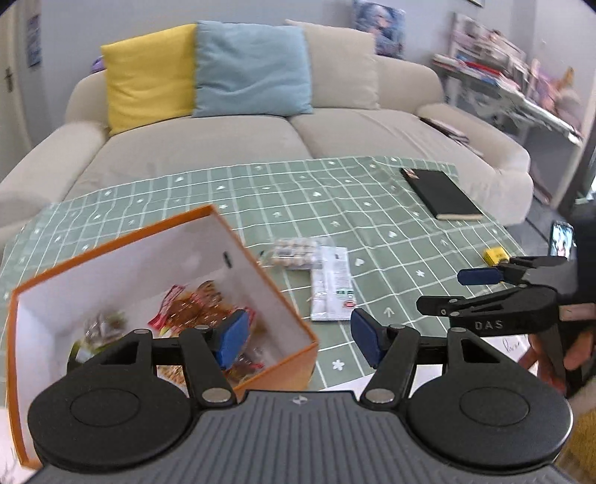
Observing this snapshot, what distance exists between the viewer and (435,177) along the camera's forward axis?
0.65 metres

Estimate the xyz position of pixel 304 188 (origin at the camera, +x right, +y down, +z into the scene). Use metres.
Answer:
(0.010, -0.127, 0.578)

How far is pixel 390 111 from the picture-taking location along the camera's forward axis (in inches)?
42.79

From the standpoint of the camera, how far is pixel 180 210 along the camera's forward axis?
502mm

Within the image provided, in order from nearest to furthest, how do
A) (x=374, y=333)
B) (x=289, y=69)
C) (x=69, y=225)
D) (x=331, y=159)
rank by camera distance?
(x=374, y=333) → (x=69, y=225) → (x=331, y=159) → (x=289, y=69)

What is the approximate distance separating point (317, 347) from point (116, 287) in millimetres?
264

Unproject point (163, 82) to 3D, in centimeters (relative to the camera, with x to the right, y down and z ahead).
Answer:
(-50.8, -62.2, 81.3)

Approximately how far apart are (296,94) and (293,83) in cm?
4.5

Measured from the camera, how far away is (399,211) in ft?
1.76

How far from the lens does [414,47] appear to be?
3.917 ft

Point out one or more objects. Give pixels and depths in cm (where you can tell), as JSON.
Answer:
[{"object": "beige sofa", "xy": [224, 149], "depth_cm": 69.1}, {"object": "black notebook", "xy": [440, 194], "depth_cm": 58.9}, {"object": "phone", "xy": [561, 240]}, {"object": "white flat packet", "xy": [332, 285], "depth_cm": 37.9}, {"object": "orange box", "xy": [283, 309], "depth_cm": 23.3}]

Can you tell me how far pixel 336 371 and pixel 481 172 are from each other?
2.954 ft

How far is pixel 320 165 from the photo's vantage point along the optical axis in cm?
66.9

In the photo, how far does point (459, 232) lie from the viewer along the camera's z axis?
503mm

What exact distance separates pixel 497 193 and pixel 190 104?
1.20 metres

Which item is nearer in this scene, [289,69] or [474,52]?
[289,69]

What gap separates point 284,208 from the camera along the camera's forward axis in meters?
0.52

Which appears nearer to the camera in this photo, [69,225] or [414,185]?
[69,225]
